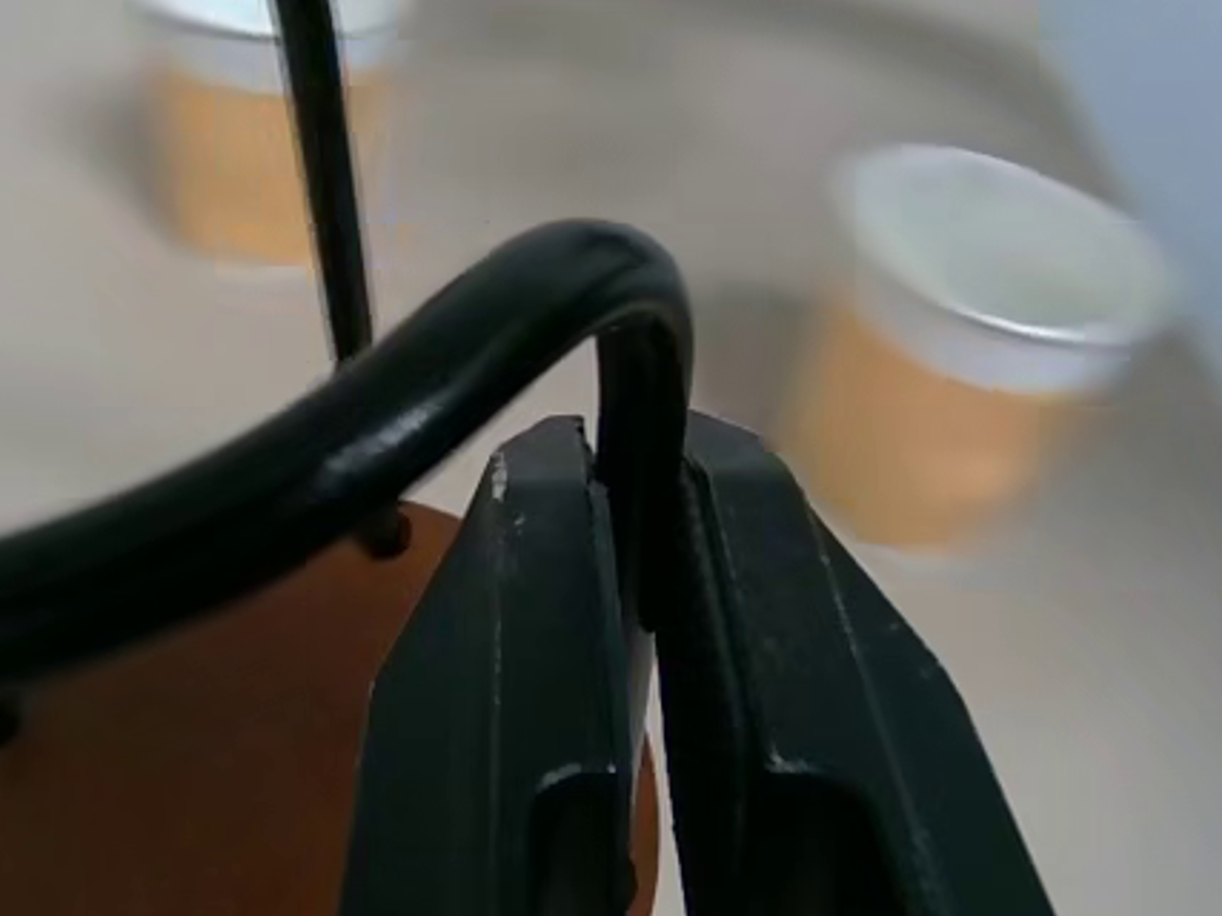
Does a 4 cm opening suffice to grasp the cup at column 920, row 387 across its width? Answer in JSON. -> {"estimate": false}
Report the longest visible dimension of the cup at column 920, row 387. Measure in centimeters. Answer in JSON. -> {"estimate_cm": 9.4}
